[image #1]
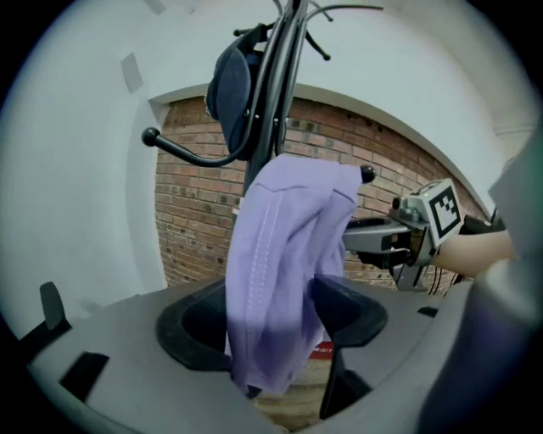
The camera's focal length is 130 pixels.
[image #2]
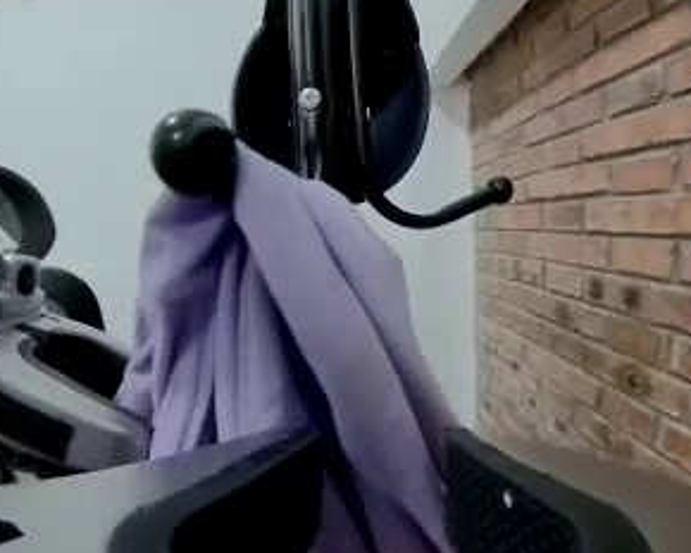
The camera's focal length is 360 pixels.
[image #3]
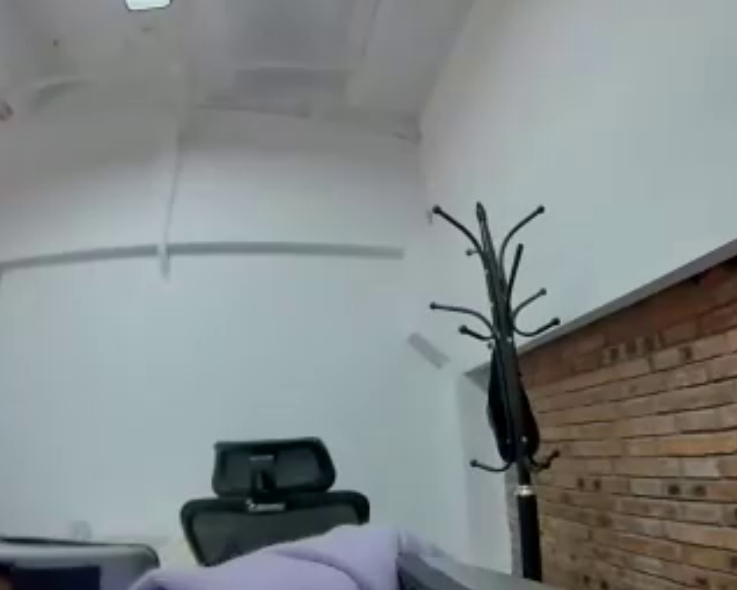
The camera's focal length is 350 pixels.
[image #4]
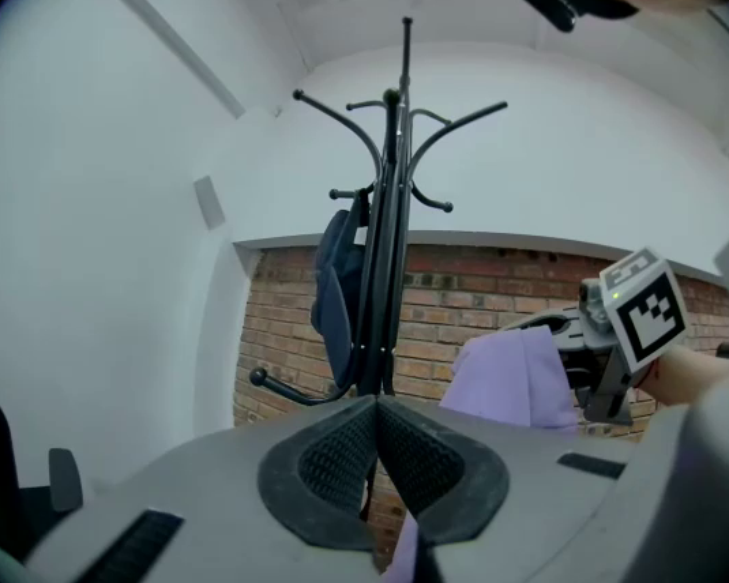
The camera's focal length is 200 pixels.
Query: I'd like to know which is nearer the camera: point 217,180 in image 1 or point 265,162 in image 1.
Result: Point 265,162 in image 1.
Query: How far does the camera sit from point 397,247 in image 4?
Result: 10.4 in.
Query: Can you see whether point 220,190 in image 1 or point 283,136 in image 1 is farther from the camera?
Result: Point 220,190 in image 1.
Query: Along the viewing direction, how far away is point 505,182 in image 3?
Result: 53.4 in.
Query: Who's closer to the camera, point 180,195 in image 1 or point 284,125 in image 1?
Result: Point 284,125 in image 1.
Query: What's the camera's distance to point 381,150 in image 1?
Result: 19.3 in.
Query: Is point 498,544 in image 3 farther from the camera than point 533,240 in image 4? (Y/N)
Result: Y.
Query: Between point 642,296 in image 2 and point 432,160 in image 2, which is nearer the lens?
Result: Point 642,296 in image 2.
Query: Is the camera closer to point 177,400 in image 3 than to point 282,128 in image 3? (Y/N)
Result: Y.
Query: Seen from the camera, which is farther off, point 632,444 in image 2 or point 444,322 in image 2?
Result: Point 444,322 in image 2.
